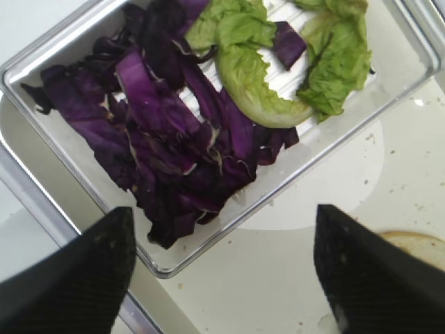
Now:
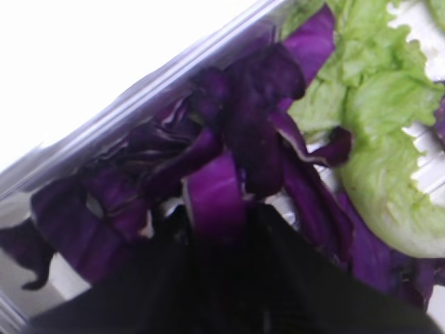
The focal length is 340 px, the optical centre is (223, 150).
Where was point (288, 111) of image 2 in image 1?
[185, 36]
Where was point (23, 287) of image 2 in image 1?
[37, 110]
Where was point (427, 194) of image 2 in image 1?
[276, 92]
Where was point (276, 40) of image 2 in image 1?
out of view
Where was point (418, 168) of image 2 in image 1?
[267, 74]
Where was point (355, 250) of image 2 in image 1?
[231, 122]
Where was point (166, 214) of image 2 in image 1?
[118, 101]
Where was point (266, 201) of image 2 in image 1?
[178, 95]
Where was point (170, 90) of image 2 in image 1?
[112, 17]
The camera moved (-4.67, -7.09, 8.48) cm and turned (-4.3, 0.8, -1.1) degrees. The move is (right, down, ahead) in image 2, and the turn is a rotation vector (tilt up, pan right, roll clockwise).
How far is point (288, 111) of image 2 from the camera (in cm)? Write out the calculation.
Match in image 1: (185, 36)
Lens distortion: small
Without the rotation = (185, 36) rotated by (4.3, -0.8, 1.1) degrees = (182, 6)
Parallax in x = 182 - 288 = -106 px
Pixels from centre = 182 - 223 = -41 px
Depth = (focal length * move right - pixels from centre * move ahead) / parallax = (340 * (-4.67) - (-41) * 8.48) / (-106) = (-1587.8 - (-347.68)) / (-106) = -1240.12 / (-106) = 11.7 cm
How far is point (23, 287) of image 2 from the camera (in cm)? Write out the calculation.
Match in image 1: (37, 110)
Lens distortion: small
Without the rotation = (37, 110) rotated by (4.3, -0.8, 1.1) degrees = (30, 80)
Parallax in y = 80 - 287 = -207 px
Pixels from centre = 80 - 150 = -70 px
Depth = (focal length * move down - pixels from centre * move ahead) / parallax = (340 * (-7.09) - (-70) * 8.48) / (-207) = (-2410.6 - (-593.6)) / (-207) = -1817 / (-207) = 8.8 cm
